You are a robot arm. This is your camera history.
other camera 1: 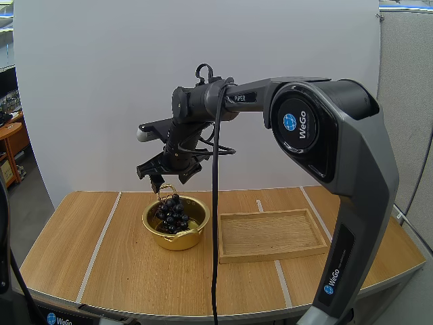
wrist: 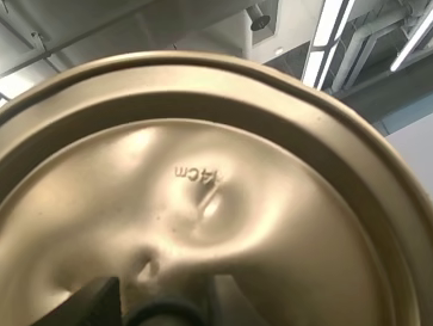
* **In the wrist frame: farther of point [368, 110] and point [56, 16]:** Point [368, 110]
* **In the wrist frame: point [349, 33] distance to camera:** 326 centimeters
